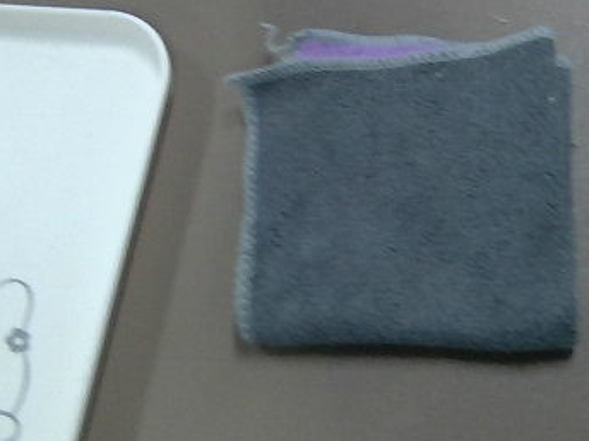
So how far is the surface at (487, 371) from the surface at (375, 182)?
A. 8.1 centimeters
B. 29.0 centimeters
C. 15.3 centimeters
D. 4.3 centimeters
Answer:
A
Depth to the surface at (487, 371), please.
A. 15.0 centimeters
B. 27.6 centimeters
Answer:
B
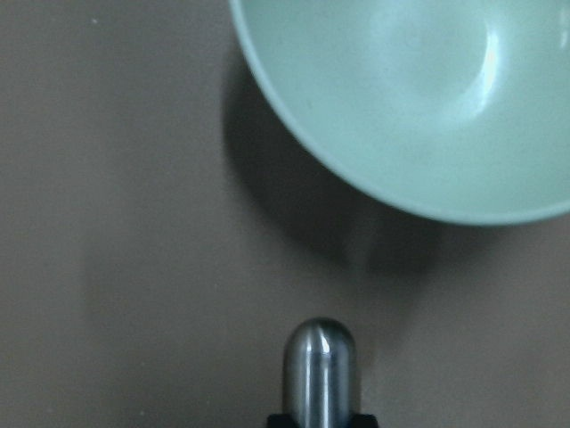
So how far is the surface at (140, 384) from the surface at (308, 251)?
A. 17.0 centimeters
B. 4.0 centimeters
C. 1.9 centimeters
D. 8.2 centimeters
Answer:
D
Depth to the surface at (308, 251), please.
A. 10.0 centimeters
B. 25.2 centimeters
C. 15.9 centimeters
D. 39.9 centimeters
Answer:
C
